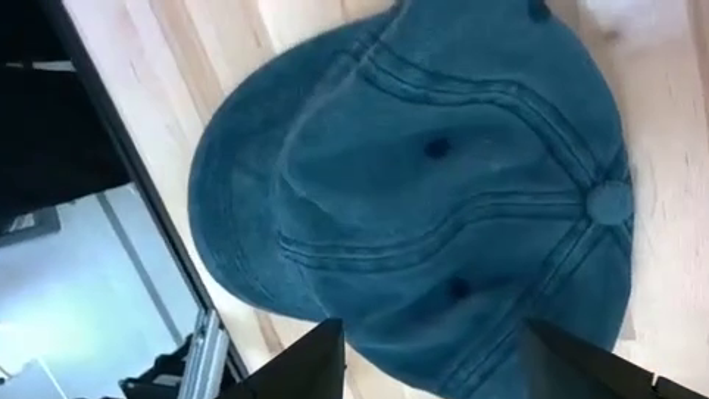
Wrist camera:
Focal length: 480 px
(1) If this image were projected onto a thin translucent screen, which side of the blue hat would the top button at [611, 196] seem to be on, right or left, to someone standing beside the projector?
Solution: Right.
(2) From the camera's view, the blue hat is on which side of the top button at [611, 196]: right or left?
Solution: Left.
